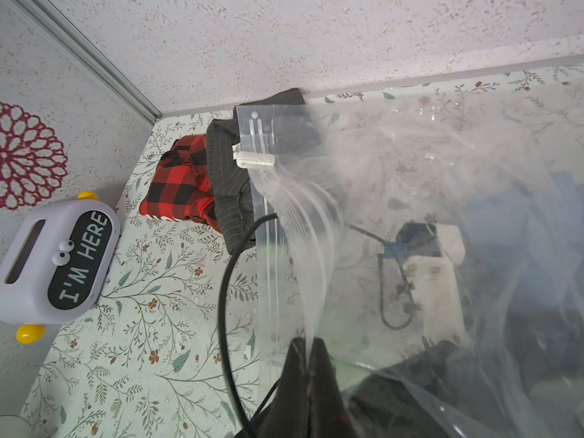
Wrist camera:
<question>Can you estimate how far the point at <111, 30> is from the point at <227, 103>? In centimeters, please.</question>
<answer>23.6 centimeters.</answer>
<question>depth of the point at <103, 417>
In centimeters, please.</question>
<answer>37.6 centimeters.</answer>
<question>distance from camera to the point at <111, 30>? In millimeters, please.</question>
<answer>491 millimeters.</answer>
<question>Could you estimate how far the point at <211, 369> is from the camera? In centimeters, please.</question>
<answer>34.6 centimeters.</answer>
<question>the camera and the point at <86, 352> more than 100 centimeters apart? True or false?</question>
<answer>False.</answer>
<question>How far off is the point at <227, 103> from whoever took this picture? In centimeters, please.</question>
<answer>58.6 centimeters.</answer>
